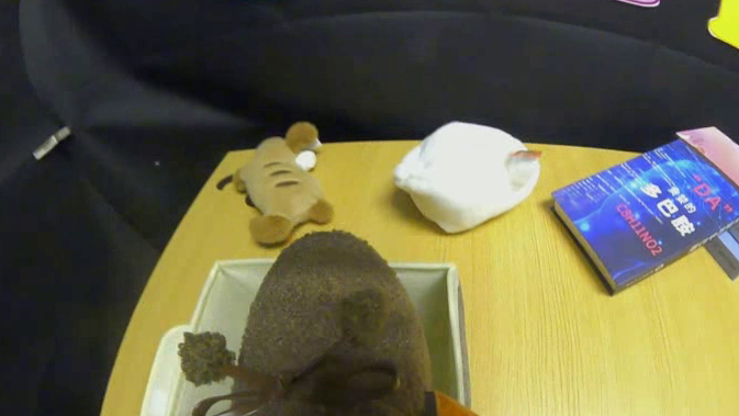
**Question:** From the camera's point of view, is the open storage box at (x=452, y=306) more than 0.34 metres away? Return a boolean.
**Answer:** False

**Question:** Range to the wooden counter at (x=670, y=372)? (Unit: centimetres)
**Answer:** Its depth is about 24.9 centimetres.

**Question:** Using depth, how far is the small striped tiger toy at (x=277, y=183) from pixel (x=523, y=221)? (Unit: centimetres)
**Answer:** Around 34.7 centimetres.

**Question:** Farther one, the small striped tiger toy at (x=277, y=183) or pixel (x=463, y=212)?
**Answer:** The small striped tiger toy at (x=277, y=183) is the more distant one.

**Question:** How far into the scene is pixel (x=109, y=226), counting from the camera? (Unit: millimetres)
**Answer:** Pixel (x=109, y=226) sits about 741 millimetres away.

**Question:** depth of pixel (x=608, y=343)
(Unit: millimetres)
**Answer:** The camera is 302 millimetres from pixel (x=608, y=343).

